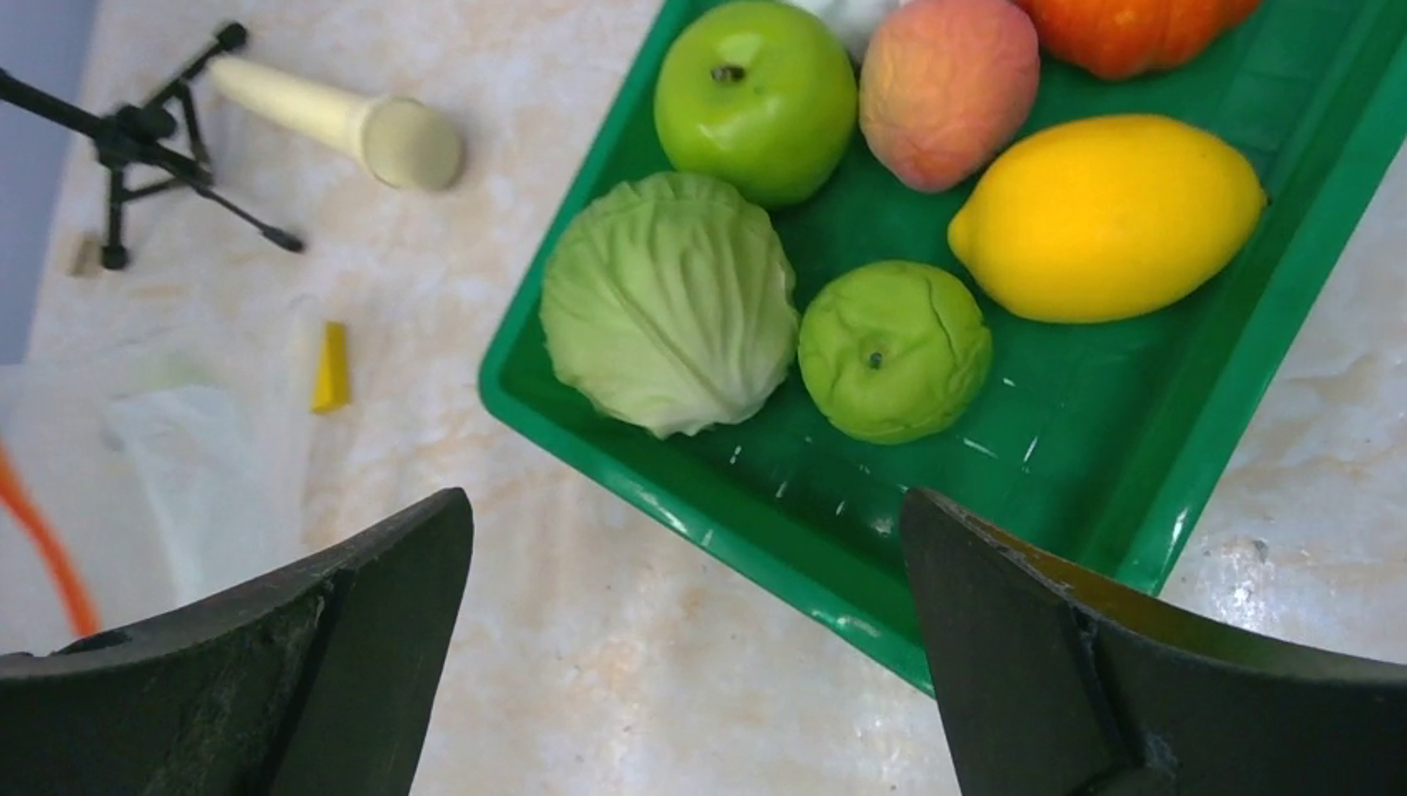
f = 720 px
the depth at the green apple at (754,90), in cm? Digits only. 25.5
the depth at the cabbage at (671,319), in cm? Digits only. 23.8
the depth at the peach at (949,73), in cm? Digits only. 24.1
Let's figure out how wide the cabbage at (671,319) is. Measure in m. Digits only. 0.092
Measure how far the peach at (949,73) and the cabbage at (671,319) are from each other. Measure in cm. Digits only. 12.6
